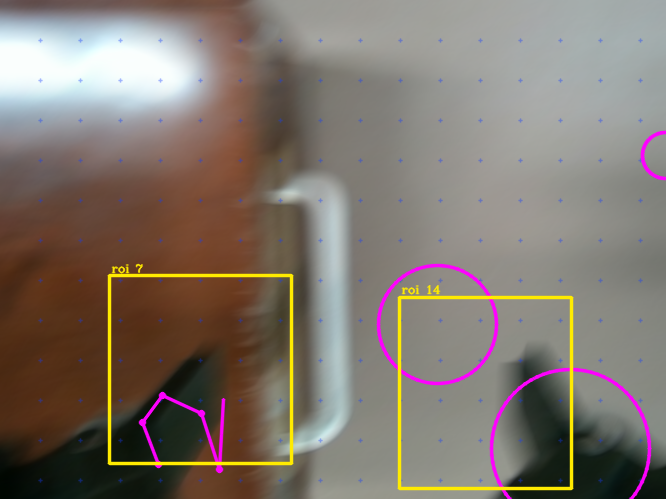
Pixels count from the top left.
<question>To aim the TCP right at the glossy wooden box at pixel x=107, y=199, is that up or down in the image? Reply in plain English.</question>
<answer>In the wrist camera image, pointing straight at the glossy wooden box at pixel x=107, y=199 requires the gripper to move up.</answer>
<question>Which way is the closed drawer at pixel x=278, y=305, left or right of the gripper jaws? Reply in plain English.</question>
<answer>The closed drawer at pixel x=278, y=305 is positioned to the gripper's left.</answer>
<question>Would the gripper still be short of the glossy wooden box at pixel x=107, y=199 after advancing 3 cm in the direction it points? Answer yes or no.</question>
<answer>yes</answer>
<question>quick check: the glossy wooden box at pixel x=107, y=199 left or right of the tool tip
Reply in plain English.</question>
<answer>Compared with the jaws, the glossy wooden box at pixel x=107, y=199 is off to the left.</answer>
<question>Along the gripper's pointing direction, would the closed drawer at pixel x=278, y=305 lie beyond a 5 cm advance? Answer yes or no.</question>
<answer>yes</answer>
